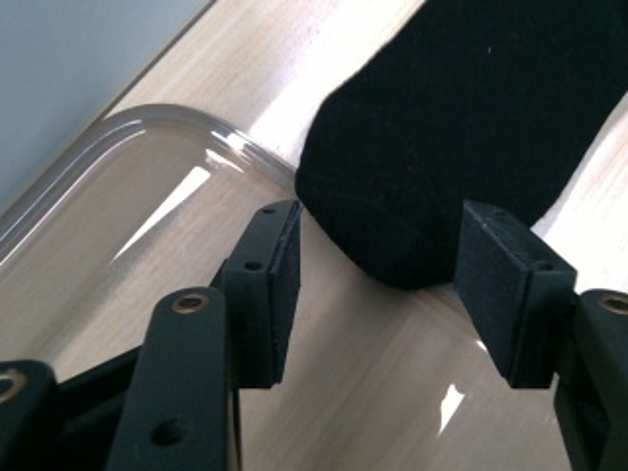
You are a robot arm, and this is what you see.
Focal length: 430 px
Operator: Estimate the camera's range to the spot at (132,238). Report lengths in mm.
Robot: 144 mm
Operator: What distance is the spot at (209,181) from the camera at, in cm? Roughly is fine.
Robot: 15 cm
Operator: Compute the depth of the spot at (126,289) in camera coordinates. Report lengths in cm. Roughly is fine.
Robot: 14 cm
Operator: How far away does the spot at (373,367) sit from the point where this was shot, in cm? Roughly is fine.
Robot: 13 cm
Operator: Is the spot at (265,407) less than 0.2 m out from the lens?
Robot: yes
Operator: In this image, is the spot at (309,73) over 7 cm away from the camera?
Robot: yes
